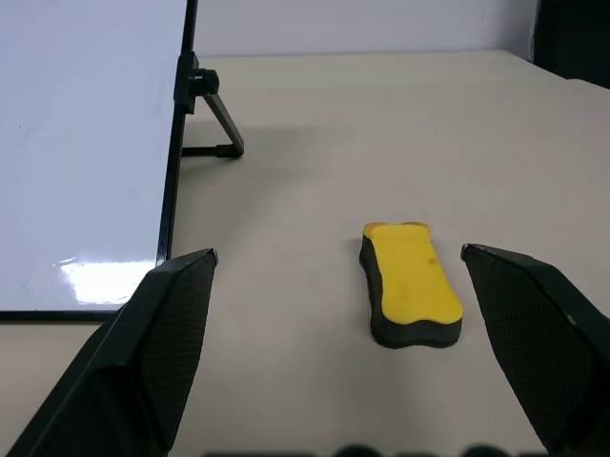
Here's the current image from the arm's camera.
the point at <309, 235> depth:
10.1 in
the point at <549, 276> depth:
2.9 in
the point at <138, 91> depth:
8.6 in
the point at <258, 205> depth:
11.1 in
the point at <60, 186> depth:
7.9 in
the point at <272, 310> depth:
8.2 in
